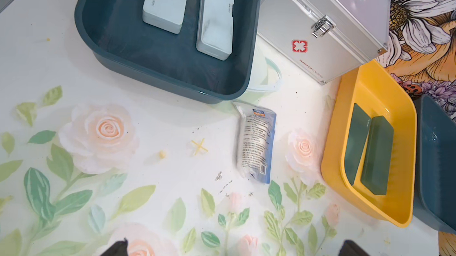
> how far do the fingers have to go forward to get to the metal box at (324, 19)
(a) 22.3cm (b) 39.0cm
(b) 39.0cm
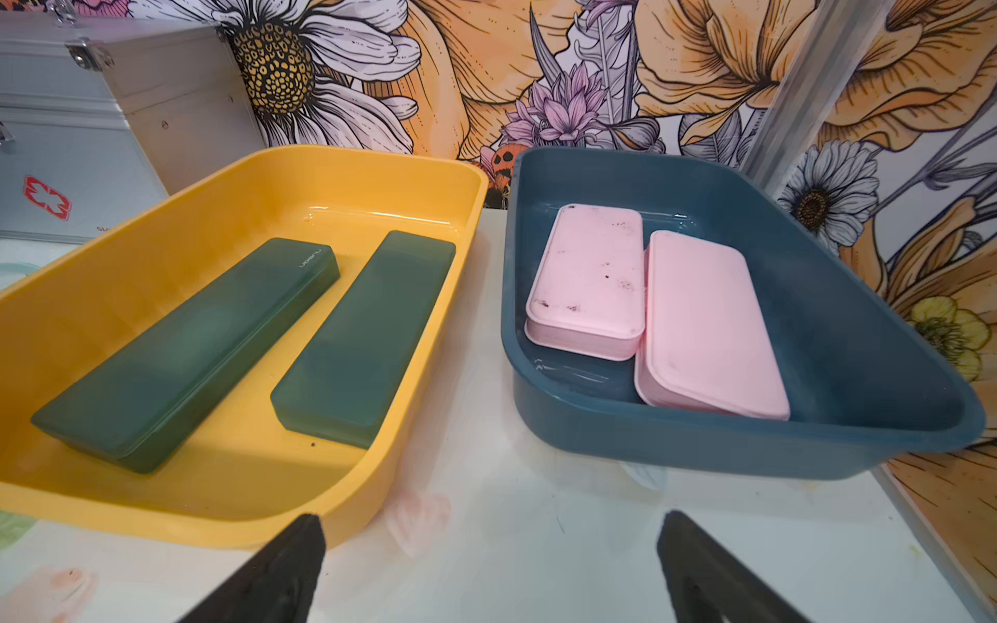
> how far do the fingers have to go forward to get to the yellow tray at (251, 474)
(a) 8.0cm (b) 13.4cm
(a) 8.0cm
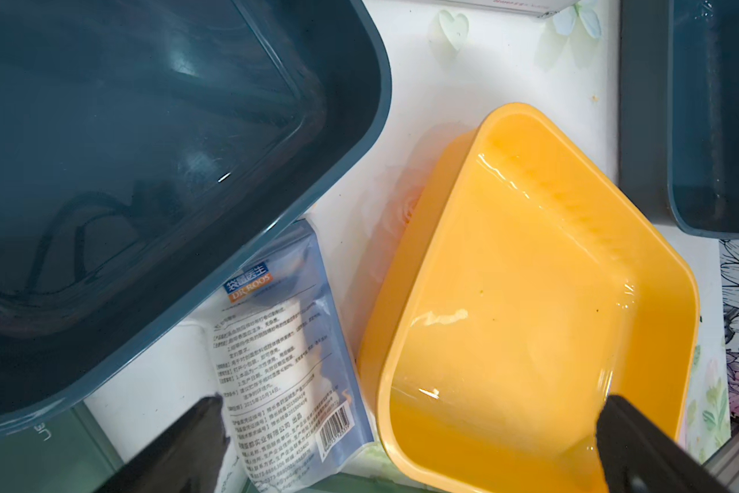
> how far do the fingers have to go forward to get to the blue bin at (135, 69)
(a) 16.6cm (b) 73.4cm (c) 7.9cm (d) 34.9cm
(a) 16.6cm
